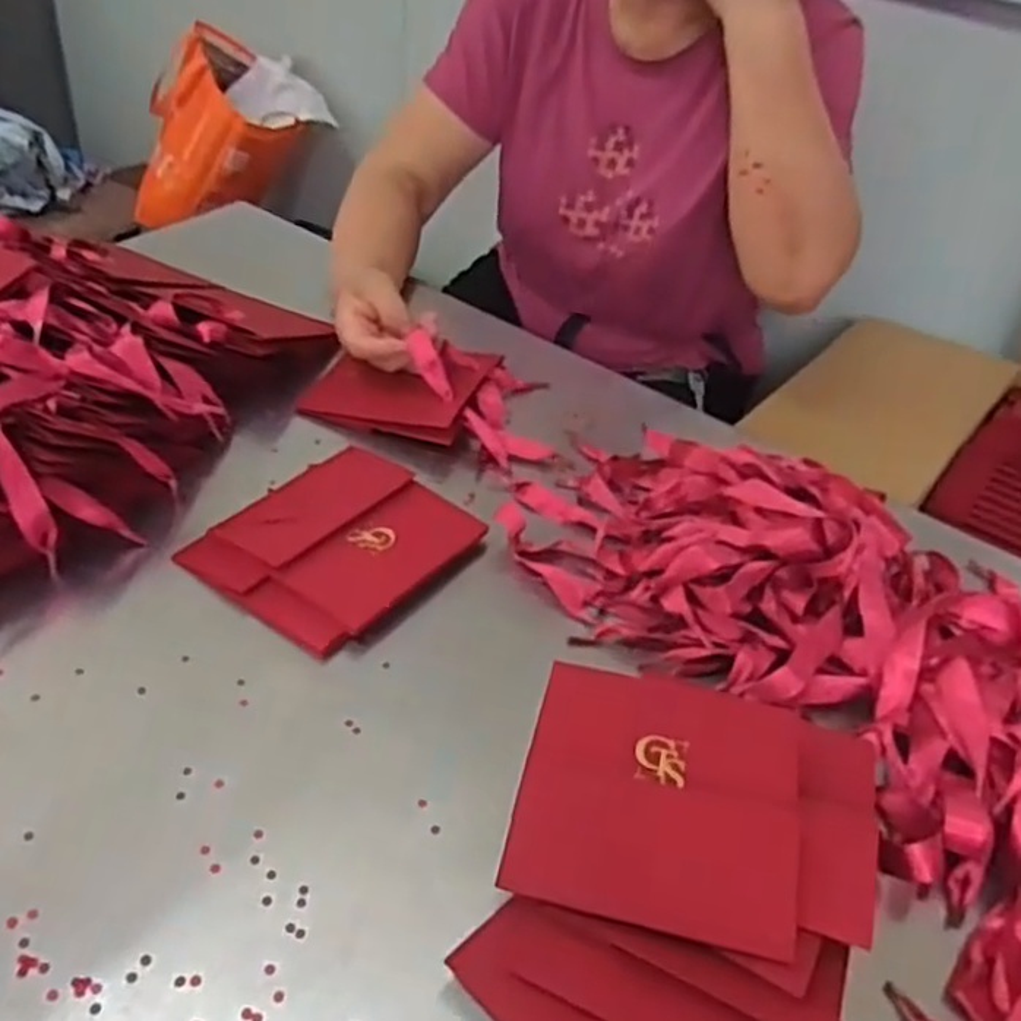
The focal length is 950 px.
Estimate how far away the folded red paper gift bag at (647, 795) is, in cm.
49.4
